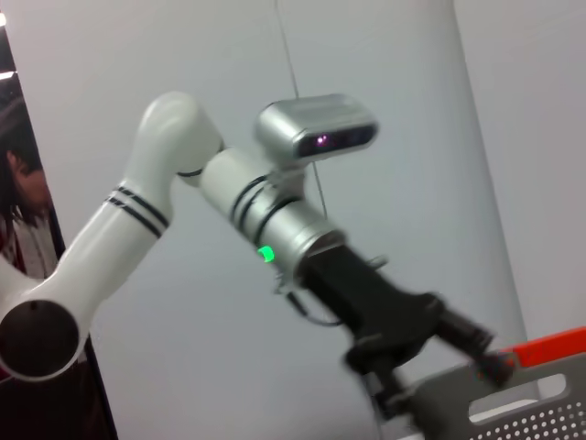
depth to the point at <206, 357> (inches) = 34.0
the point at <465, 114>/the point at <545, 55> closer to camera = point at <545, 55>
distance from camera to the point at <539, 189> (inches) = 30.3
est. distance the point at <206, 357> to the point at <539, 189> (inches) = 21.5
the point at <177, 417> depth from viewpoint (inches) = 34.0
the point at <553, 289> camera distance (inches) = 31.0
